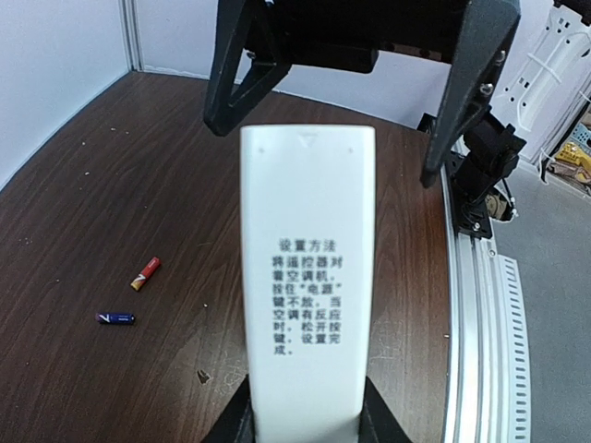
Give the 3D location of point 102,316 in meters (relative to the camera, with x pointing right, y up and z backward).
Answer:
(-0.209, -0.089, -0.268)

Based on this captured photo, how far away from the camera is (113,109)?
1.614 ft

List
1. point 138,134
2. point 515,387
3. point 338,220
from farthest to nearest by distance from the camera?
point 138,134 > point 515,387 > point 338,220

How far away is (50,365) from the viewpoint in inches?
9.03

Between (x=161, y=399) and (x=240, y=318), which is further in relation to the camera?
(x=240, y=318)

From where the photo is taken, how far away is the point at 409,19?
0.116m

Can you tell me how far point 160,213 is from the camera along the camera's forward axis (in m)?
0.366

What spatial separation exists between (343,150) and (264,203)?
0.064 ft

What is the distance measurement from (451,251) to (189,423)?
380 millimetres

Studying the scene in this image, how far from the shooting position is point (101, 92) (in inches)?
20.81

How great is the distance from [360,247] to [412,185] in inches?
17.46

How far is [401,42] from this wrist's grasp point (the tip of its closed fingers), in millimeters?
163

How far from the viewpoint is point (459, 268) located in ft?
1.258

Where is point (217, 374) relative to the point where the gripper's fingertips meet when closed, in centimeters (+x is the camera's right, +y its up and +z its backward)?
(-8.3, -8.4, -17.3)

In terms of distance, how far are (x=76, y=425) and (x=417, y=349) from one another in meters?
0.366

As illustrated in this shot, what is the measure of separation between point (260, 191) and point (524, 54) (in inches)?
25.75

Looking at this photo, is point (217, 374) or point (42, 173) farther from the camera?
point (42, 173)

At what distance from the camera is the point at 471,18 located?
80 millimetres

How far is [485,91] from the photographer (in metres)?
0.112

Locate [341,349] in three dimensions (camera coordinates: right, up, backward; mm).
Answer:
(8, -27, -66)

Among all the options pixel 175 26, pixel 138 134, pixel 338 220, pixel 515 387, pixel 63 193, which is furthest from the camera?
pixel 175 26

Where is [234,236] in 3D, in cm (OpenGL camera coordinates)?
(-8.3, -0.8, -36.3)

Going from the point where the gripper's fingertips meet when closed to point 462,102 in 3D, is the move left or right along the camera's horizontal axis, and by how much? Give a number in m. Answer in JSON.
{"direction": "right", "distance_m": 0.051}

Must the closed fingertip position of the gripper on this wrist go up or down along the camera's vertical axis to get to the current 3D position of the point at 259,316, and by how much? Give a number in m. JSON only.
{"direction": "up", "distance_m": 0.034}

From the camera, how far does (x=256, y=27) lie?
0.430ft

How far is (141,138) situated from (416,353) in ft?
1.644

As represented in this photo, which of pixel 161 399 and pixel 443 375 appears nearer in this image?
pixel 161 399
